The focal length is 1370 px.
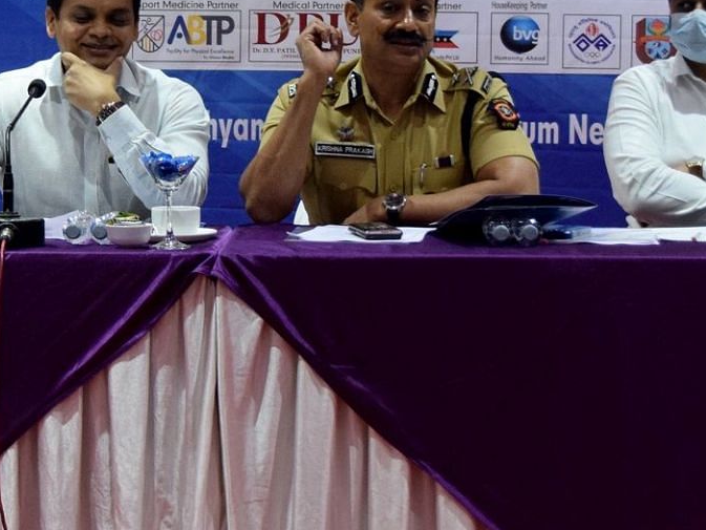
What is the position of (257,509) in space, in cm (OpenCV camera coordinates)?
(-16, 40, 227)

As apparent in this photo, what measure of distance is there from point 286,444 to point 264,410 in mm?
72

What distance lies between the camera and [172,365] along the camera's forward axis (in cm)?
227

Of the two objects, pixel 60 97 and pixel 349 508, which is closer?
pixel 349 508

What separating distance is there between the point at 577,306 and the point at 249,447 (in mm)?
582

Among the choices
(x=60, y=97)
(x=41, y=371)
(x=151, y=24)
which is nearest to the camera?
(x=41, y=371)

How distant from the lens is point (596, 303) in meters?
2.26

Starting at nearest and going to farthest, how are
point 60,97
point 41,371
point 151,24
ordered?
point 41,371 < point 60,97 < point 151,24

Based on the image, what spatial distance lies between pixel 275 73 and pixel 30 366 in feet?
6.52

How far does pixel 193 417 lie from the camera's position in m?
2.26

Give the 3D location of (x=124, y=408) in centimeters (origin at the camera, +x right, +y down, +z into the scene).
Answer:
(-38, 23, 225)

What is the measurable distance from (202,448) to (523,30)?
7.15ft

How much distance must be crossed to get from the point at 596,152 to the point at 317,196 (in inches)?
50.5

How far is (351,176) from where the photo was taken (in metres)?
3.11

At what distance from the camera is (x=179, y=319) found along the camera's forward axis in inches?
89.0

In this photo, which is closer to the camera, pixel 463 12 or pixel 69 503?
pixel 69 503

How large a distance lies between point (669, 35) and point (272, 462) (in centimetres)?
167

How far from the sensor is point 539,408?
2.27 metres

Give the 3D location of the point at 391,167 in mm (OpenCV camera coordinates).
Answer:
(87, -224, 3122)

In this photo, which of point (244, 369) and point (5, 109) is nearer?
point (244, 369)

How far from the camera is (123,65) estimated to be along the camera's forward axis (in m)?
3.07

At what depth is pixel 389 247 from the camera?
236 cm

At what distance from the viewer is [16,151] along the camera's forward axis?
3089mm
